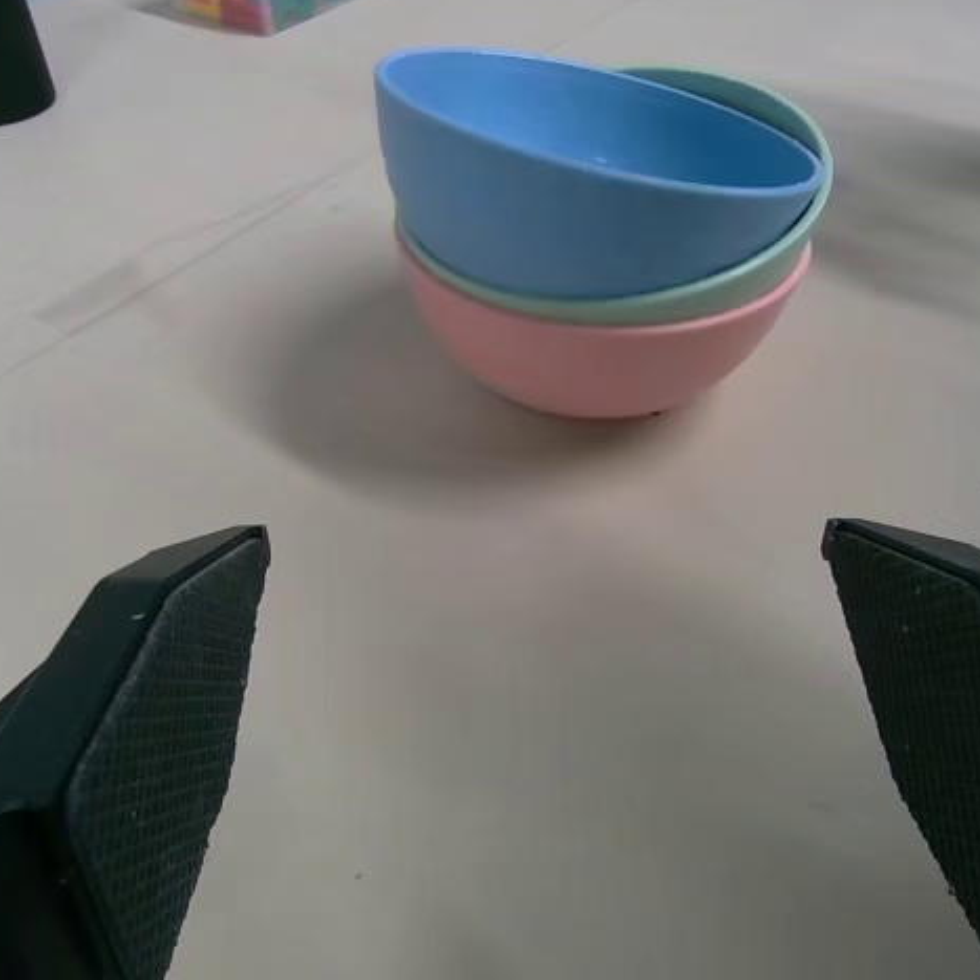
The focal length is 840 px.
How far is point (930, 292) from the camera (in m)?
0.339
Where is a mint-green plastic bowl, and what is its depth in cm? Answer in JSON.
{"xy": [758, 275], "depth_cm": 22.6}
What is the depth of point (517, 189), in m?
0.208
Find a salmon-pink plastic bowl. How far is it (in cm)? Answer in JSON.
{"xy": [601, 372], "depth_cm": 24.3}
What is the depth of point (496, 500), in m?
0.268
